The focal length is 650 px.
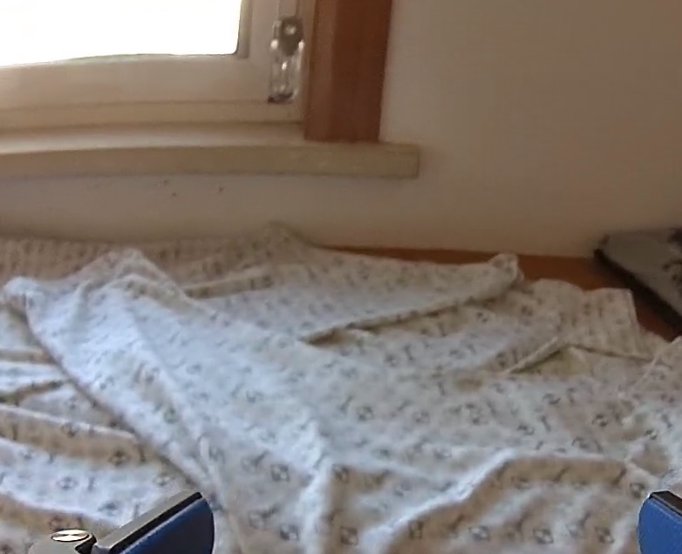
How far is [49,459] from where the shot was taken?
0.337m

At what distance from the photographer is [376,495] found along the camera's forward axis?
312 millimetres

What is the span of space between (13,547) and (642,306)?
56.2 cm

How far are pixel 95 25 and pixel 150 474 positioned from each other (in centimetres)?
52.8

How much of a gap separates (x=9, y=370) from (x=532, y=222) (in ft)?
1.702

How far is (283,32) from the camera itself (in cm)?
61.7

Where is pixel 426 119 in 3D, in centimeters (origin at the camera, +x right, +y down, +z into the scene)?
(8.0, -15.3, 61.7)

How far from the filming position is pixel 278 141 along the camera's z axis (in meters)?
0.608

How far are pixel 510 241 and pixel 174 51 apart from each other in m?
0.419

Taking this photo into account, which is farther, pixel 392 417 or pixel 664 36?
pixel 664 36

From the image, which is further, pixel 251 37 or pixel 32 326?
pixel 251 37

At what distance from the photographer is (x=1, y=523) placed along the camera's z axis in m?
0.294

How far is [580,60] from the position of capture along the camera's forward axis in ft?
2.002

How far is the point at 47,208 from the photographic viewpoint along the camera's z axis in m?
0.605

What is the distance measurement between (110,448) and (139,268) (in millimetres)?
216

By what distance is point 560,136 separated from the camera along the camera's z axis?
0.638m

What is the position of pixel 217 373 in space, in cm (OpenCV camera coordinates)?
(-7.8, 5.9, 40.2)

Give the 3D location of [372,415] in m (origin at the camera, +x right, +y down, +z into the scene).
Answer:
(0.018, 0.081, 0.378)

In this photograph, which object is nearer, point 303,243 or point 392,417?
point 392,417

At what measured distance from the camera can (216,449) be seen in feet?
1.062

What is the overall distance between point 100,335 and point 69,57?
0.383 metres
